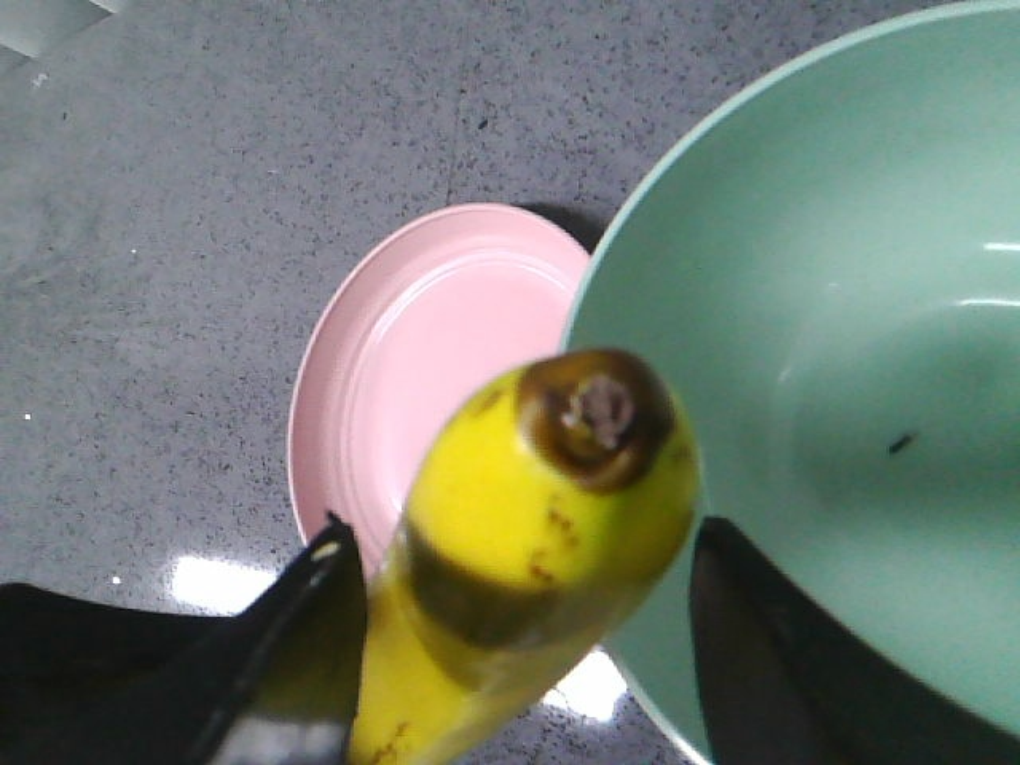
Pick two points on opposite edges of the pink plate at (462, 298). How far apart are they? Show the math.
Physical size ~ 18.4 cm
Edge pixels: (293, 504), (533, 215)
Size in pixels = sqrt((533 - 293)**2 + (504 - 215)**2) = 376 px
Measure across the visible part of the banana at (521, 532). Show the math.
Physical size ~ 5.6 cm
Edge pixels: (360, 694), (665, 389)
Size in pixels = sqrt((665 - 360)**2 + (694 - 389)**2) = 431 px
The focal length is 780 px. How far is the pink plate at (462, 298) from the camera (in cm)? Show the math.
Distance from the camera = focal length * physical size / size in pixels = 780 * 18.4 / 376 = 38.2 cm
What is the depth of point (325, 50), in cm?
49.7
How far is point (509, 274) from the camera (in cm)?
36.0
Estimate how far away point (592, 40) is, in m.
0.371
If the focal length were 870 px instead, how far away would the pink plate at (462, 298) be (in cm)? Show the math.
Distance from the camera = focal length * physical size / size in pixels = 870 * 18.4 / 376 = 42.6 cm
